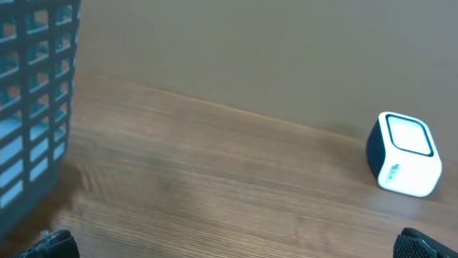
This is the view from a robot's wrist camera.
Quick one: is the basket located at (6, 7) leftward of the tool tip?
yes
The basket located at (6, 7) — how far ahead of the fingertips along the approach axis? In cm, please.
13.5 centimetres
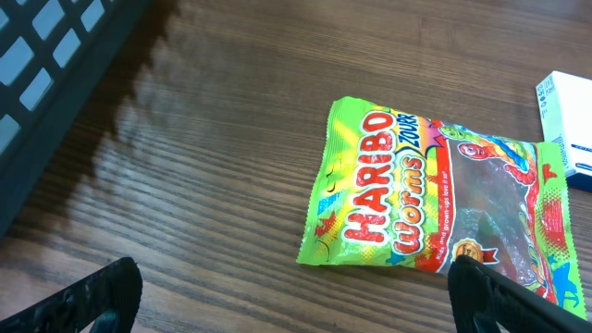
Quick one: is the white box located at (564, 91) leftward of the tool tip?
no
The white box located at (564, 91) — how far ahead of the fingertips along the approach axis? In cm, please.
19.0 centimetres
